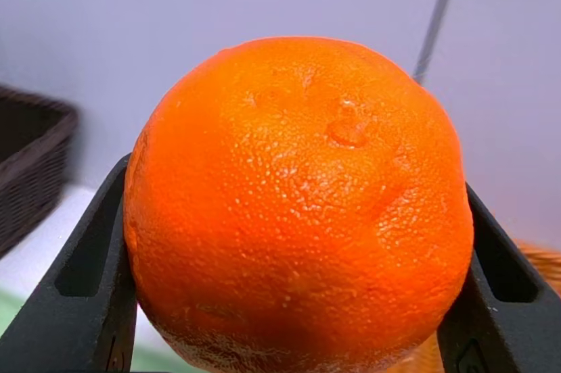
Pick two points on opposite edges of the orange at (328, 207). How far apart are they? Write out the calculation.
True span ≈ 6.5 cm
Opposite edges: (128, 249), (464, 180)
Apparent span = √((464 - 128)² + (249 - 180)²) = 343 px
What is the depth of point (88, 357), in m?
0.07
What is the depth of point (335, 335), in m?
0.07
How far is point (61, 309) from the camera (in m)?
0.08
